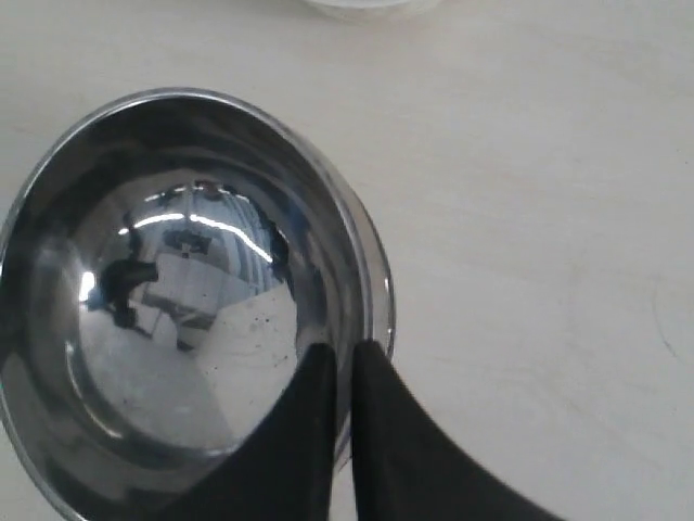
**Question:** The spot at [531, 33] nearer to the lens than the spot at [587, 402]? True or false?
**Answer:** false

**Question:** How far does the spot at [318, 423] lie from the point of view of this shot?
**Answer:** 8.2cm

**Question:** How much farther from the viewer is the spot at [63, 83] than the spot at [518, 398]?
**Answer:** 6.5cm

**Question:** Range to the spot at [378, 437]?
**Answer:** 7.9cm

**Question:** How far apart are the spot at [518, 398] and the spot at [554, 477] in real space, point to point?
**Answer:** 3.1cm

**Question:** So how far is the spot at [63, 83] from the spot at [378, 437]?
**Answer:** 27.8cm

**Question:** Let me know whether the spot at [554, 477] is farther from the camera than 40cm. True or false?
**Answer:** false

